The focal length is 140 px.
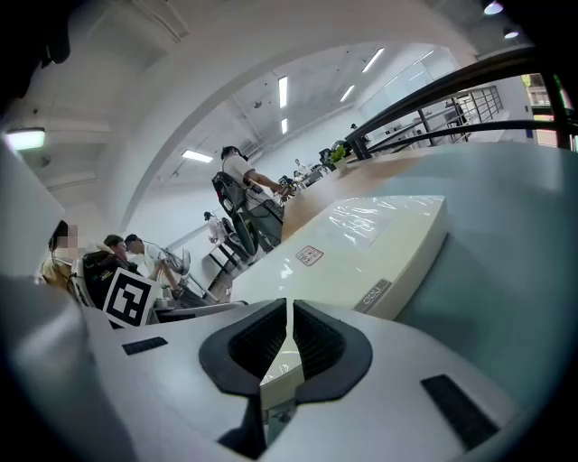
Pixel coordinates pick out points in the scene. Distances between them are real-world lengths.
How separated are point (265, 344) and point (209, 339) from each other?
0.133ft

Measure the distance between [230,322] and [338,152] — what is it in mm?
1224

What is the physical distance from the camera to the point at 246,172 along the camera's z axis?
1.112 metres

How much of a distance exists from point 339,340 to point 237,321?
0.184ft

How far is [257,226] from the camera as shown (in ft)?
4.242

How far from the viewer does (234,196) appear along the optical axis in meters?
1.131

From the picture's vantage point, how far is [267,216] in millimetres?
1253

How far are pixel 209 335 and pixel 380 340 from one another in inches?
3.30

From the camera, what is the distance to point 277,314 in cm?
8.8

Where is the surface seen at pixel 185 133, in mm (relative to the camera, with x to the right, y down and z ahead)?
(-1171, -1092, 1104)

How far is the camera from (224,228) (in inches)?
110.41

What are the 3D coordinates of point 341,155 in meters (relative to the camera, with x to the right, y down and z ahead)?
(0.416, -0.620, 0.991)

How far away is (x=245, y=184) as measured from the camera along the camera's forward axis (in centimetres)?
116.0

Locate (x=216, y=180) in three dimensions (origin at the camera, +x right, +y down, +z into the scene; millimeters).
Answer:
(-680, -474, 1118)

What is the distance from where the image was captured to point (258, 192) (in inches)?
46.93

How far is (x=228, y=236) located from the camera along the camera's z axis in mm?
2833

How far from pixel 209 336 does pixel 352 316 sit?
8.1cm
